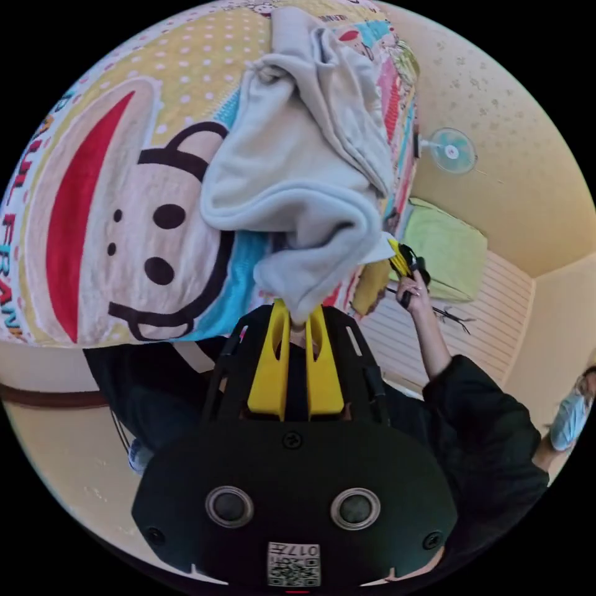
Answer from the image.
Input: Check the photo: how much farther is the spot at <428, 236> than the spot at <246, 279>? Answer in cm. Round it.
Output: My estimate is 134 cm.
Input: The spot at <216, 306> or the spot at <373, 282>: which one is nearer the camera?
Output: the spot at <216, 306>
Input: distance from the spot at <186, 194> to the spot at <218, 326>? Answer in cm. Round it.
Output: It's about 13 cm.
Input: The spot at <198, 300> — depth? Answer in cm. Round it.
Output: About 14 cm from the camera.
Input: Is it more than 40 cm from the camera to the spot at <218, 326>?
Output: no
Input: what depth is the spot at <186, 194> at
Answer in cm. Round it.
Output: It's 9 cm away.
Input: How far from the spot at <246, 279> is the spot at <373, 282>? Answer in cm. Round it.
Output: It's about 60 cm.
